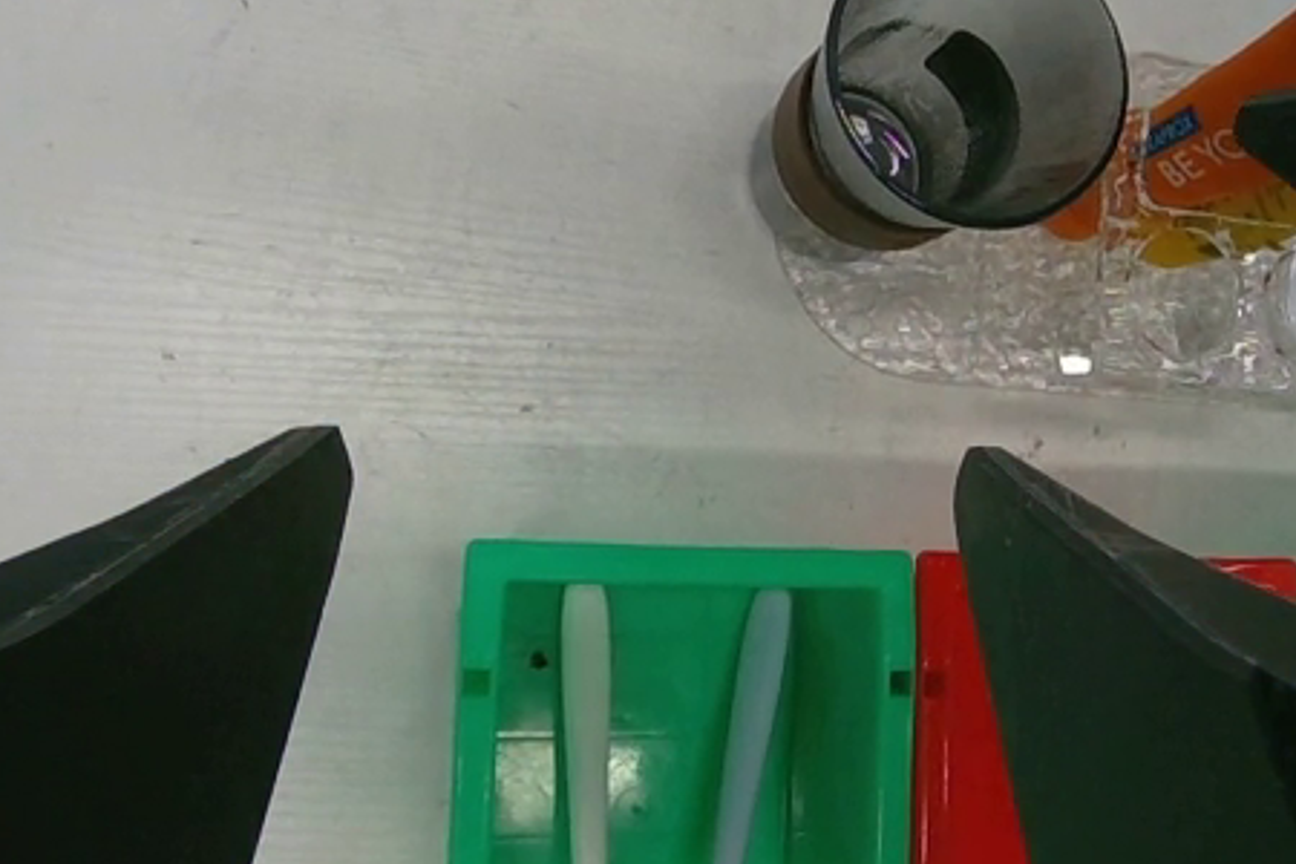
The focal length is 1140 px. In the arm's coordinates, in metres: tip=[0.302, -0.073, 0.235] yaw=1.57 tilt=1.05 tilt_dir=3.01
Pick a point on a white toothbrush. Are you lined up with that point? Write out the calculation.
White toothbrush: pixel (770, 614)
Where the gripper would land if lowered straight down: (525, 483)
Offset right in the image ~ 0.078 m
Offset up in the image ~ -0.041 m
Image right, in the arm's axes = (cos(yaw), sin(yaw)) = (cos(1.57), sin(1.57)) = (0.001, 1.000)
Image up, in the arm's axes = (-sin(yaw), cos(yaw)) = (-1.000, 0.001)
Move = offset right * image right + offset up * image up = 0.078 * (0.001, 1.000) + (-0.041) * (-1.000, 0.001) = (0.041, 0.078) m
Target = tip + move = (0.302, -0.073) + (0.041, 0.078) = (0.343, 0.005) m
Length of the move = sqrt(0.041**2 + 0.078**2) = 0.088 m
Lined up (within 0.02 m)? 0.088 >= 0.02, so no
